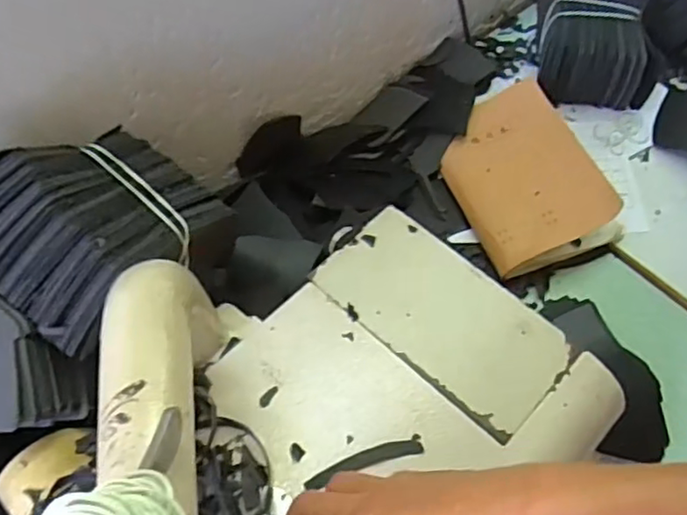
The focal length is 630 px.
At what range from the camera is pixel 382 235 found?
0.474 meters

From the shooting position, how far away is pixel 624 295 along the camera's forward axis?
58.3 cm

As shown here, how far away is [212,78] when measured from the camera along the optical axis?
0.554 metres

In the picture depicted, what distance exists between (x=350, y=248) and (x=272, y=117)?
0.224 metres

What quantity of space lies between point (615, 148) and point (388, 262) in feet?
1.232

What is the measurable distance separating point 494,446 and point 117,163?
1.019 feet

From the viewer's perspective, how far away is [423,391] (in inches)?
15.80

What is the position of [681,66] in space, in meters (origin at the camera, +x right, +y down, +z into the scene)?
(0.425, -0.241, 0.770)

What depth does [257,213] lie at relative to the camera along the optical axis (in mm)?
577

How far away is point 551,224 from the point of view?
595 millimetres

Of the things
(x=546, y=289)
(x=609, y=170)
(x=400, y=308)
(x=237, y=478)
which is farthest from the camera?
(x=609, y=170)

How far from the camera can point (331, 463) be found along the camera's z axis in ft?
1.250

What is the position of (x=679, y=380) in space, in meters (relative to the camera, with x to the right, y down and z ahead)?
(0.306, 0.112, 0.542)

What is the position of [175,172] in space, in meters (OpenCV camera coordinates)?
(-0.118, -0.060, 0.469)

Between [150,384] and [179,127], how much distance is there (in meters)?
0.319

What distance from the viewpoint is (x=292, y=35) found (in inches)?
23.20

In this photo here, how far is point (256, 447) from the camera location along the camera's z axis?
15.33 inches

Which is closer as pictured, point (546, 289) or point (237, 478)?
point (237, 478)

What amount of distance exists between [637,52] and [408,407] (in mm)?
502

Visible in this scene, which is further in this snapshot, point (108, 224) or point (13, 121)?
point (13, 121)

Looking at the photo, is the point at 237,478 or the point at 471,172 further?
the point at 471,172

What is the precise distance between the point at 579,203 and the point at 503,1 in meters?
0.354

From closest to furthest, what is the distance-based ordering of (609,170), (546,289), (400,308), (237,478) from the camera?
(237,478) → (400,308) → (546,289) → (609,170)
